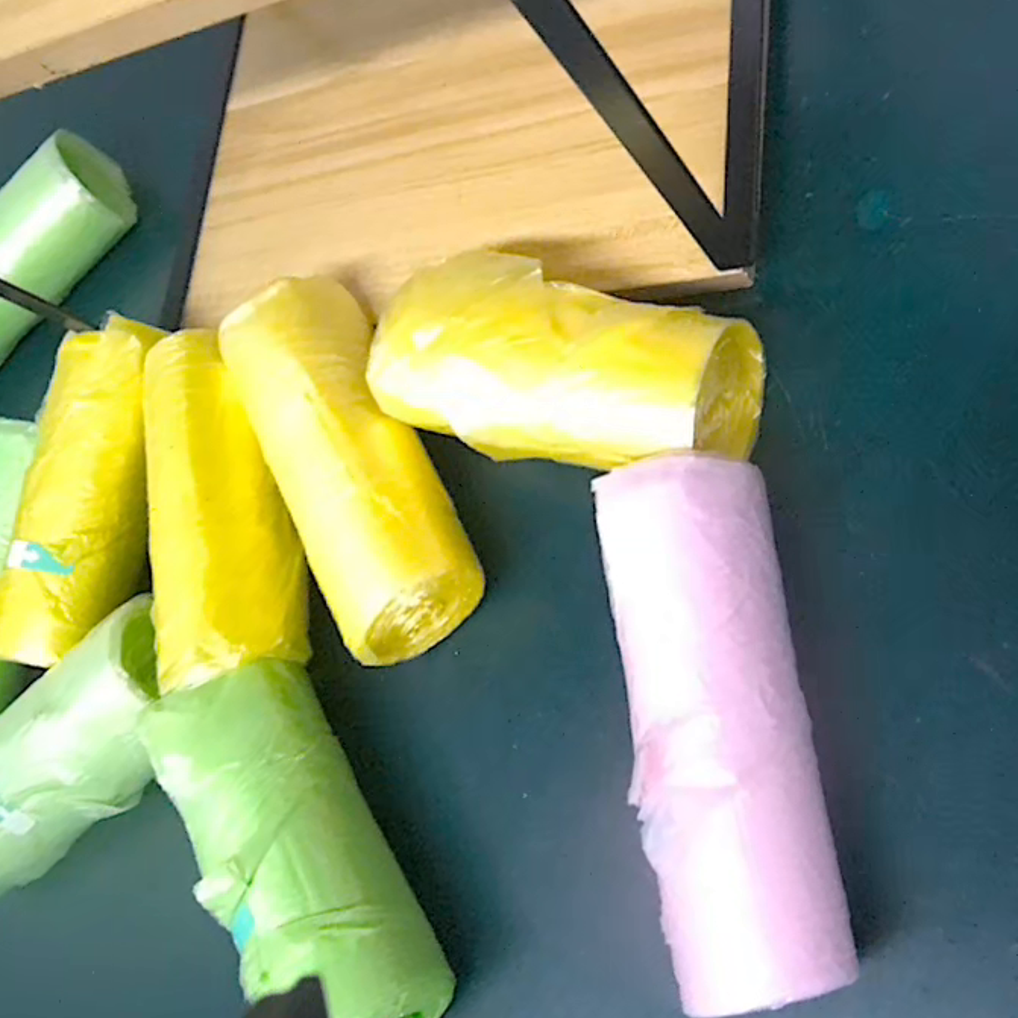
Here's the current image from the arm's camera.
To move the light green roll located at (307, 894) closer to the middle of the picture, which way would it have to go, right or left? Answer: right
Does moving the light green roll located at (307, 894) rightward, as the camera sees it, eat into the gap between it and the pink roll located at (732, 806)? Answer: yes
If the robot collected items in top-down order as shown in the photo, which of the outermost yellow roll located at (398, 572) or the light green roll located at (307, 894) would be collected earlier? Answer: the outermost yellow roll
If the robot must leave behind whichever item appears nearer the top of the photo, which of the outermost yellow roll located at (398, 572) or the light green roll located at (307, 894) does it take? Answer: the light green roll
With x set to the pink roll located at (732, 806)'s center column, would img[:, :x] contain the outermost yellow roll located at (398, 572)'s center? Answer: yes
